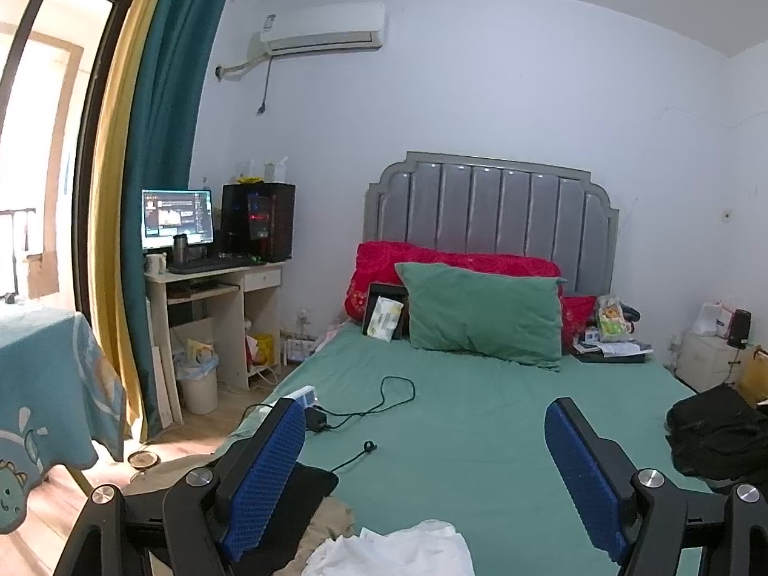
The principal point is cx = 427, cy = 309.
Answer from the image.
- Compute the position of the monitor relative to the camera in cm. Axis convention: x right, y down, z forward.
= (-125.0, -43.3, 153.8)
